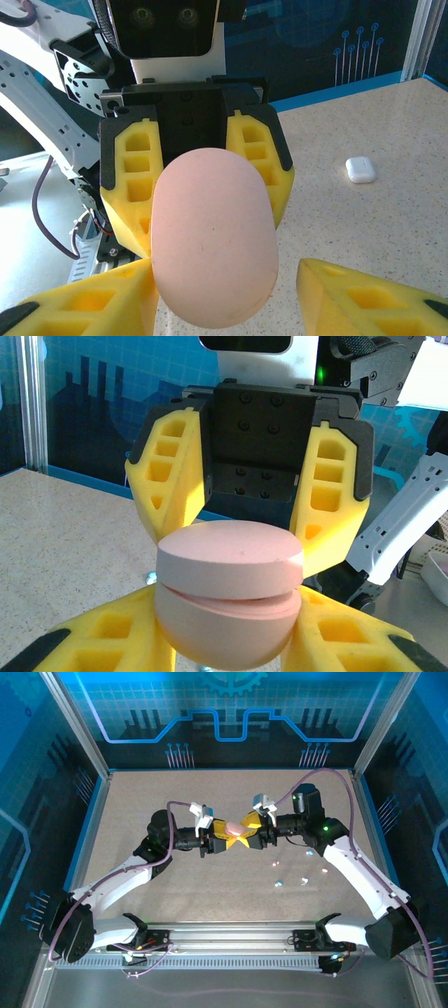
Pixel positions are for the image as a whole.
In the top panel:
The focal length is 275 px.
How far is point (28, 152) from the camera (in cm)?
82.1
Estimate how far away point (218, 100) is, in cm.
15.0
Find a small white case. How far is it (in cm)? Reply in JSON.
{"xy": [361, 169], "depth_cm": 49.1}
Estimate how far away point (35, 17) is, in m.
0.246
